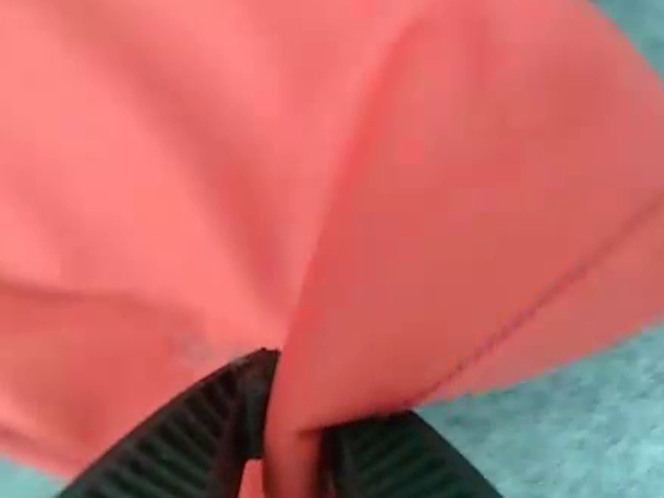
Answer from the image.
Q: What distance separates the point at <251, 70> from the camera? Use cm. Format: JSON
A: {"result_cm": 13.6}
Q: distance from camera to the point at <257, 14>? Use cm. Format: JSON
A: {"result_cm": 13.2}
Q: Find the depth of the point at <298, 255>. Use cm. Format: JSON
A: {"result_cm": 14.9}
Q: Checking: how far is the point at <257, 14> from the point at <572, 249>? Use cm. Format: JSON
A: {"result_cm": 8.1}
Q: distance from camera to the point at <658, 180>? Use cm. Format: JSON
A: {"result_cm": 14.3}
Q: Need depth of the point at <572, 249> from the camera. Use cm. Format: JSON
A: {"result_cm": 14.6}
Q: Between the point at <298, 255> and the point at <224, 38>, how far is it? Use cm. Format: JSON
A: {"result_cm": 4.7}
